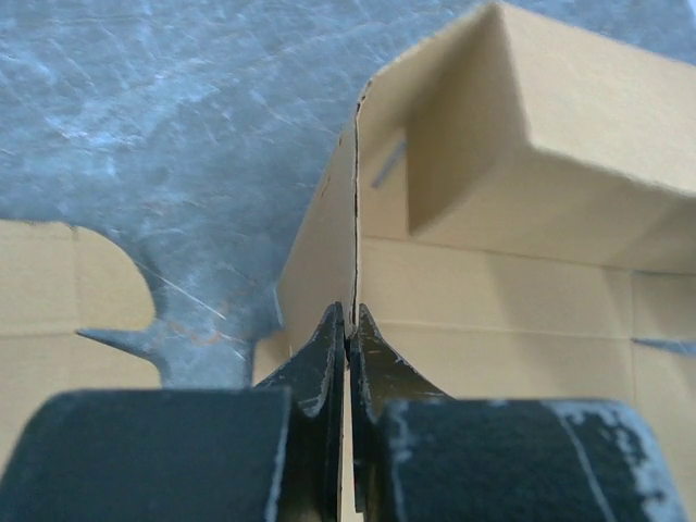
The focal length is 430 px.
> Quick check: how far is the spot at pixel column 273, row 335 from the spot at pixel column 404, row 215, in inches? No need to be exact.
5
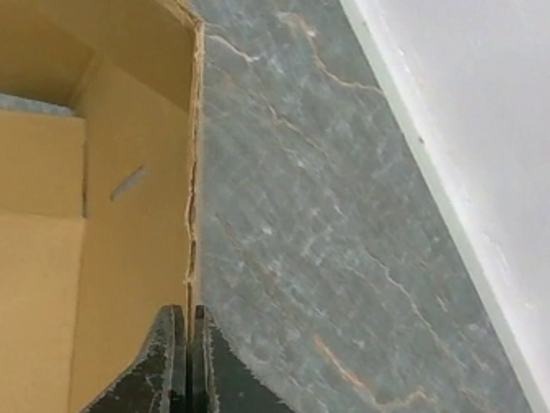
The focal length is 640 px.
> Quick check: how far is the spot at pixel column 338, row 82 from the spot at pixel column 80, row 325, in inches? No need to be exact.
11
